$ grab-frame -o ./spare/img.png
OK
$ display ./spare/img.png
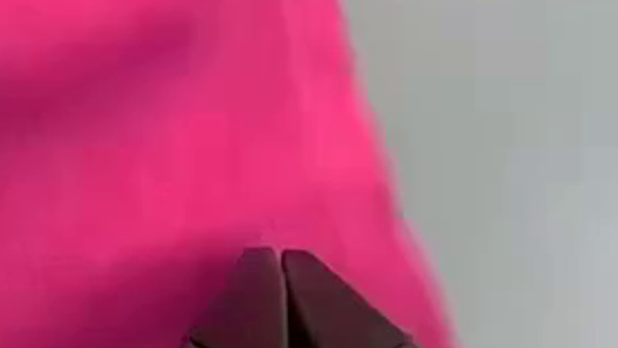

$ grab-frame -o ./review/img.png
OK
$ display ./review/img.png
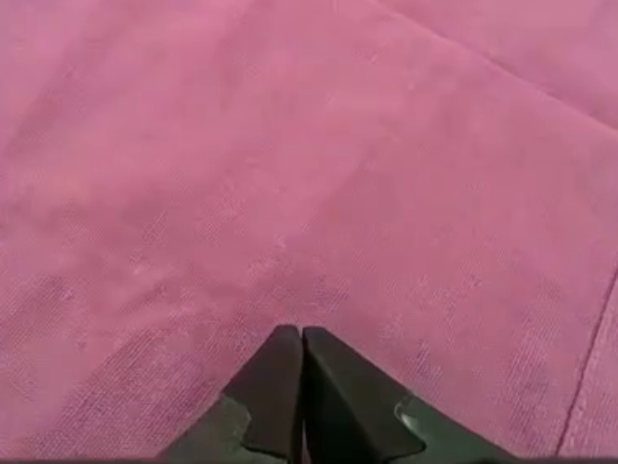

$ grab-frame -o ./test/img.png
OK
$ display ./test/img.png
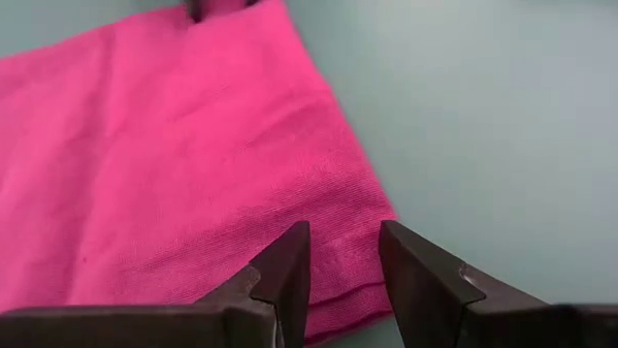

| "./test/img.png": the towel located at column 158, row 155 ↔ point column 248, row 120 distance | 4 cm |
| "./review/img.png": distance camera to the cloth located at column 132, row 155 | 13 cm |
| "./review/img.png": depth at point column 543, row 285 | 13 cm |
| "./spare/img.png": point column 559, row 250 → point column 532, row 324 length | 2 cm |
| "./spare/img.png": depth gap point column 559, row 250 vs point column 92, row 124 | 7 cm |
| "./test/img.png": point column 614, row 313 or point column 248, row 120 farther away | point column 248, row 120 |
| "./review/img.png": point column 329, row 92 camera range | 15 cm |
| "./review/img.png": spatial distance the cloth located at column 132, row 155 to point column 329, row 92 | 6 cm |
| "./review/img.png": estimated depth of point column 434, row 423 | 7 cm |
